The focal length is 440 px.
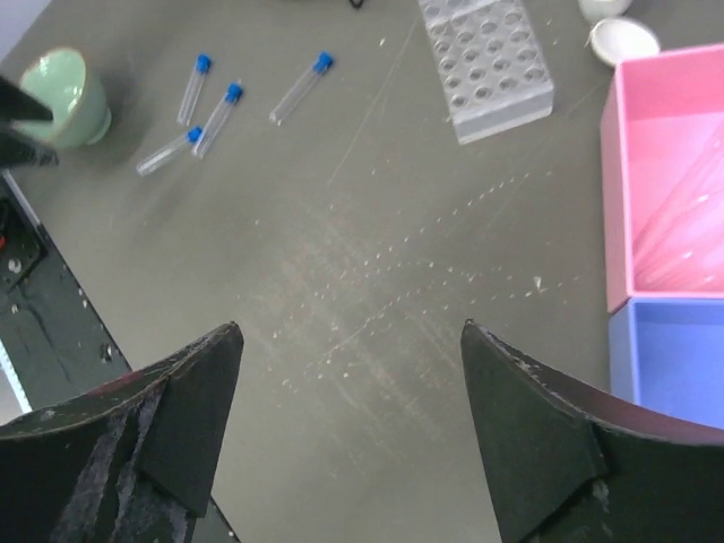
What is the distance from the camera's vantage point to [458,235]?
353 mm

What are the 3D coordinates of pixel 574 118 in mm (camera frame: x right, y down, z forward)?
(166, -123, 344)

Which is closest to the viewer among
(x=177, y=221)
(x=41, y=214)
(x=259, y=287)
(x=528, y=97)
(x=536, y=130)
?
(x=528, y=97)

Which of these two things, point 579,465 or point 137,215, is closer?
point 579,465

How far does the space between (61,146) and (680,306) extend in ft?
1.944

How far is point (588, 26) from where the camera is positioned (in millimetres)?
357

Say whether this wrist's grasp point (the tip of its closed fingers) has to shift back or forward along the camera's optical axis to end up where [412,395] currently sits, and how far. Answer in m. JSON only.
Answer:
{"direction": "forward", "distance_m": 0.188}

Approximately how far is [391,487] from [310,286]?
6.80 inches

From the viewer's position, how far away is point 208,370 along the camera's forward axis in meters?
0.116

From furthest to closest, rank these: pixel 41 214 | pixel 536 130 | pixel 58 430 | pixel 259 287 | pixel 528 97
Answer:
pixel 41 214 > pixel 259 287 > pixel 536 130 > pixel 528 97 > pixel 58 430

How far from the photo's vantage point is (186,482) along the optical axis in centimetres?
10.1

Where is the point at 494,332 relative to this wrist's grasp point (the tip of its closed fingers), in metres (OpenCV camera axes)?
(0.102, 0.022, 0.178)

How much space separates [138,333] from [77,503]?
0.421 m

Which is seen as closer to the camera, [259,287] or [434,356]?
[434,356]

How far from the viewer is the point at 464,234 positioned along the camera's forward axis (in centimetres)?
35.2

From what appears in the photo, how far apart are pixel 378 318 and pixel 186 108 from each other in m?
0.331

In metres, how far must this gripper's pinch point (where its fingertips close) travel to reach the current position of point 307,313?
0.238

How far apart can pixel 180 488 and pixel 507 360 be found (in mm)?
81

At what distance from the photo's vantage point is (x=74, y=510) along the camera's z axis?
0.062 m

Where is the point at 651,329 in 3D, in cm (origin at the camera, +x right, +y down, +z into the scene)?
(19.1, 3.6, 29.0)

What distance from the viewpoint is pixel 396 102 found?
40.2 cm

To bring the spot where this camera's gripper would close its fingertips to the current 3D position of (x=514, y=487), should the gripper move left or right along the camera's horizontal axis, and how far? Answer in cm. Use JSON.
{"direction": "right", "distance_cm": 3.8}

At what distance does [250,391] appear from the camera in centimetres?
38.4

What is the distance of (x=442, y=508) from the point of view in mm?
311

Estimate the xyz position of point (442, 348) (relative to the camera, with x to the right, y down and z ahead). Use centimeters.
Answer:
(6.2, 5.6, 33.7)

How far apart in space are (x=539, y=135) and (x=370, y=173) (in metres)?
0.142

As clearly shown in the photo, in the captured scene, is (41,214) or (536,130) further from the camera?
(41,214)
